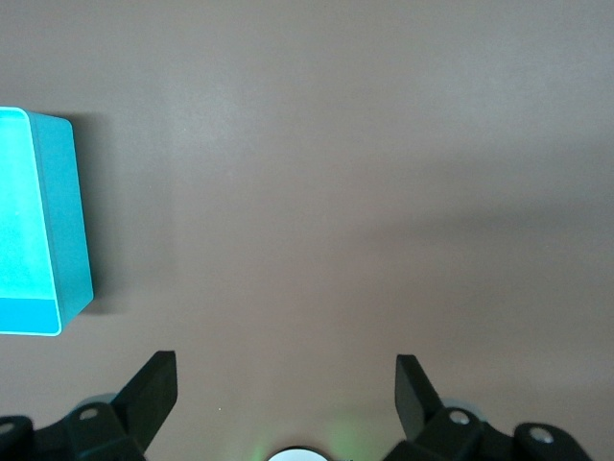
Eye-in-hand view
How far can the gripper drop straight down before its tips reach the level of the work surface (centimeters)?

43.9 cm

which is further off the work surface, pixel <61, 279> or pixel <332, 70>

pixel <61, 279>

